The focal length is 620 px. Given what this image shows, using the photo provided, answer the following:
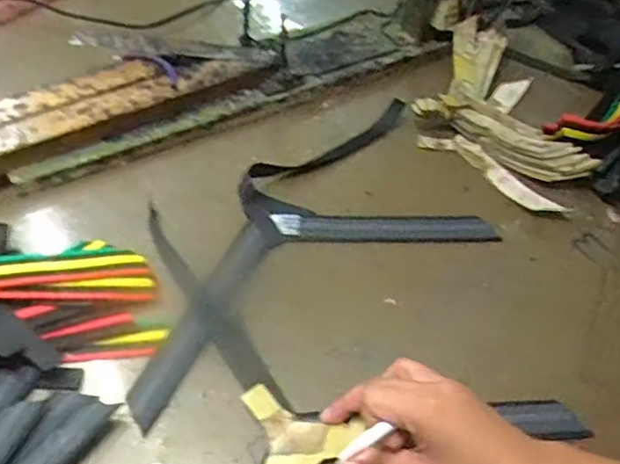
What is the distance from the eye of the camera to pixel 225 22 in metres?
0.79

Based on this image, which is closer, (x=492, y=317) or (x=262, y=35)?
(x=492, y=317)

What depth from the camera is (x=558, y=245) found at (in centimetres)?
55.9

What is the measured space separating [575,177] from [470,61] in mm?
200

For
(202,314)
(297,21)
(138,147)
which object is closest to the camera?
(202,314)

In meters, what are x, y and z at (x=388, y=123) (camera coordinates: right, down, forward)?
(0.080, -0.110, 0.628)

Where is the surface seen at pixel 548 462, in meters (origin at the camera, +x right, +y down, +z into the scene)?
(0.142, 0.137, 0.367)

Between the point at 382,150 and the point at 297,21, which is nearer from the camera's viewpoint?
the point at 382,150

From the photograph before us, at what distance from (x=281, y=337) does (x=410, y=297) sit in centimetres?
11.2

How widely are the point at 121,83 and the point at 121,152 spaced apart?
2.79 inches

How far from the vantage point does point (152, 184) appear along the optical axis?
1.885 ft

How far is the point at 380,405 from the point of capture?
15.07 inches

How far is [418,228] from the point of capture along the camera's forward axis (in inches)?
21.78

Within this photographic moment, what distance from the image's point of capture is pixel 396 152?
0.62 metres

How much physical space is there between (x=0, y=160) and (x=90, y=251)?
143mm

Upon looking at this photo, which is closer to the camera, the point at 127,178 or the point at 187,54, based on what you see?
the point at 127,178

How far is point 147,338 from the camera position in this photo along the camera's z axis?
474 mm

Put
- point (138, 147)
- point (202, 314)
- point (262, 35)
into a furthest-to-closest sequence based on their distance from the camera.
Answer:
point (262, 35), point (138, 147), point (202, 314)

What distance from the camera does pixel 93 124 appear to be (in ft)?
1.88

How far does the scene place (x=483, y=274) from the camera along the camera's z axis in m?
0.53

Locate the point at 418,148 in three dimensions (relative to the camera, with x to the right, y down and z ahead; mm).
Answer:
(110, -86, 631)

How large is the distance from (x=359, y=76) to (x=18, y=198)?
0.37 m

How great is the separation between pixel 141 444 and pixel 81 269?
0.15 m
